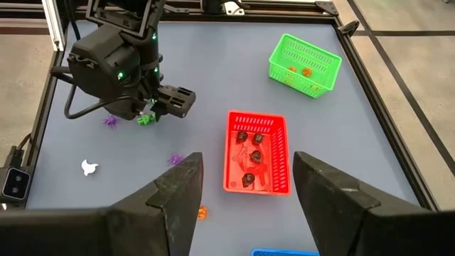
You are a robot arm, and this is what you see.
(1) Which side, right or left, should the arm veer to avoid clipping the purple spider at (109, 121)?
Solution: right
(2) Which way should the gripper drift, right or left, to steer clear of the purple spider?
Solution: right
